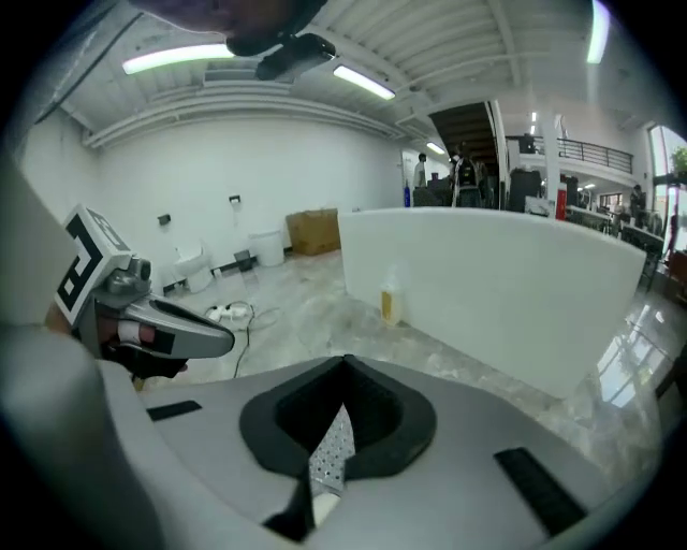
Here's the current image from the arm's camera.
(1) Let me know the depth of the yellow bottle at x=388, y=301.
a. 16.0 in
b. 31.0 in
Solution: b
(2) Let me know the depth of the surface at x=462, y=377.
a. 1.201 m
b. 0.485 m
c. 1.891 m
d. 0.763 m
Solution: b
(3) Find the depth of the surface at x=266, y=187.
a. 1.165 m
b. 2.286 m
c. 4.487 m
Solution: b
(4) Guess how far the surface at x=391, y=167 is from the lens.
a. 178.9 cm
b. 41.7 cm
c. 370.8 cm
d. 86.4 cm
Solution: c
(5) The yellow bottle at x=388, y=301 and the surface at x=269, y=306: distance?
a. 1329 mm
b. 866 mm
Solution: b
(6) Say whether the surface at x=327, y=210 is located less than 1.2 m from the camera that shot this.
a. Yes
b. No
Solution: b
